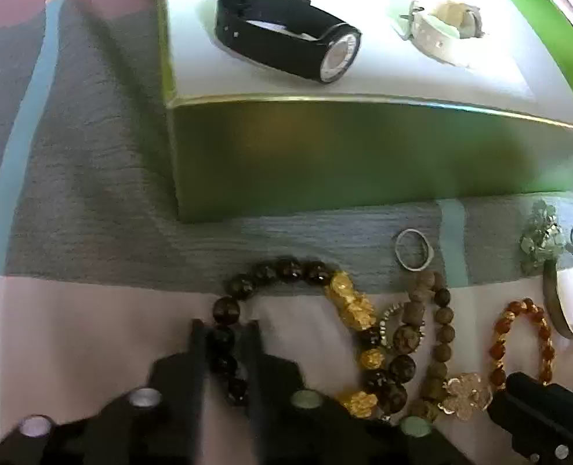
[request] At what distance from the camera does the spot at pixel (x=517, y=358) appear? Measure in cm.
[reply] 14.9
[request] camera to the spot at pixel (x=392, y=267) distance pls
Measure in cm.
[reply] 14.5
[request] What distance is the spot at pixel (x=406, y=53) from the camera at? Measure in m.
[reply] 0.193
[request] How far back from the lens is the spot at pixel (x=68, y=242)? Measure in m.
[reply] 0.117
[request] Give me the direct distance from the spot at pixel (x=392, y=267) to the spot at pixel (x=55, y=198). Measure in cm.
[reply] 14.1
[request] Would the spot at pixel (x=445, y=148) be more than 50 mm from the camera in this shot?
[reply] yes
